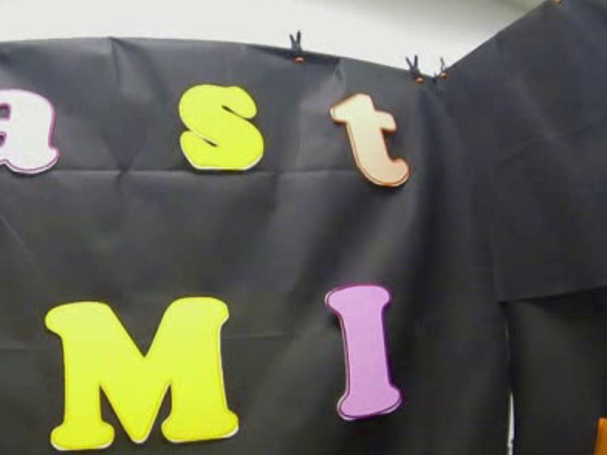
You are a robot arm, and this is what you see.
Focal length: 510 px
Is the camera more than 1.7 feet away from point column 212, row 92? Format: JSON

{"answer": true}

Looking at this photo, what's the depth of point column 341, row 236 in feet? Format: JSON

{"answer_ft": 3.7}

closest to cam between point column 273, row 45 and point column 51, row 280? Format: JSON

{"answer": "point column 51, row 280"}

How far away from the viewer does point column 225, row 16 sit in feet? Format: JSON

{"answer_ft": 4.4}

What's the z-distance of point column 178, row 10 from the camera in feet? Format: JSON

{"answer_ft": 4.2}

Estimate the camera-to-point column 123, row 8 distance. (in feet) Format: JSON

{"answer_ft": 4.0}

